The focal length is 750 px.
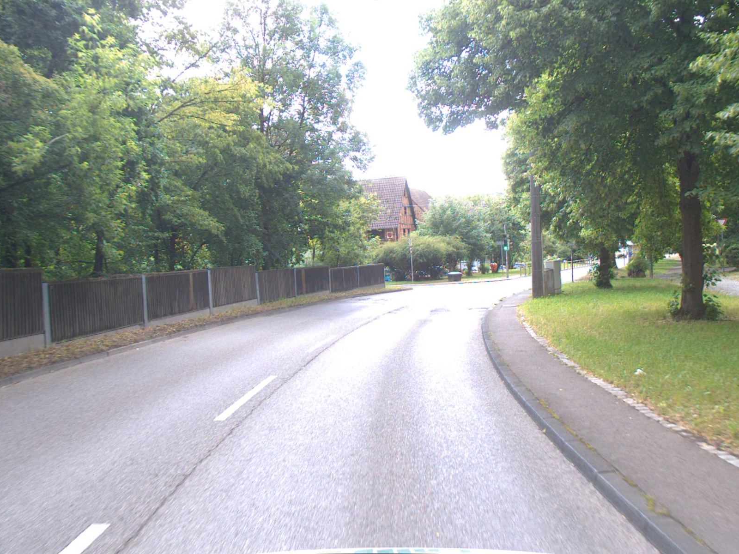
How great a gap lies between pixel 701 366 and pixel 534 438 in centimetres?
302

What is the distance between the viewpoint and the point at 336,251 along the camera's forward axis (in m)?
39.6

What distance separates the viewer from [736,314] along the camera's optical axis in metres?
15.9

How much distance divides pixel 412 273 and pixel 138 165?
1924 inches

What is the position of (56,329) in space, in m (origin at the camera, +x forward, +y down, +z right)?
(12.03, 0.80, -5.04)

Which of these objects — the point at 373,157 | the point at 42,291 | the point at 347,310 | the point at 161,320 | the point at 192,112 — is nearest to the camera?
the point at 42,291

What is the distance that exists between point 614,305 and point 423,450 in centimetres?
1482

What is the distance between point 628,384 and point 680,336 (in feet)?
13.0

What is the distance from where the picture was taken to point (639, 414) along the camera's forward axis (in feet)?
23.4

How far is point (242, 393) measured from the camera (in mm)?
9089

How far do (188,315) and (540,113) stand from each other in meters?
9.30

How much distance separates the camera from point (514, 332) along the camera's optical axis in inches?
633

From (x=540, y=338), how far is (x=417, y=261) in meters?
45.6

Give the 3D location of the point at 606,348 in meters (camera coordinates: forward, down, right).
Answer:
(11.36, 1.04, 3.62)

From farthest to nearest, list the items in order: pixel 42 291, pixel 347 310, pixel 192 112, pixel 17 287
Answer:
pixel 347 310, pixel 192 112, pixel 42 291, pixel 17 287

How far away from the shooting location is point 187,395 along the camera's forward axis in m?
8.93

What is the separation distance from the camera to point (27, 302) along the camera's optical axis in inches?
439

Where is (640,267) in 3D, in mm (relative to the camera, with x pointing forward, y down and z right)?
(41627, -470, 15173)

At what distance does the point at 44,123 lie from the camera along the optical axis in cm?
1061

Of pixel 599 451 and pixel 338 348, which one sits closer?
pixel 599 451

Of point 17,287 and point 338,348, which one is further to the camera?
point 338,348

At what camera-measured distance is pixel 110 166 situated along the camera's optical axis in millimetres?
12011

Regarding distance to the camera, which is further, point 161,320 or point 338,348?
point 161,320
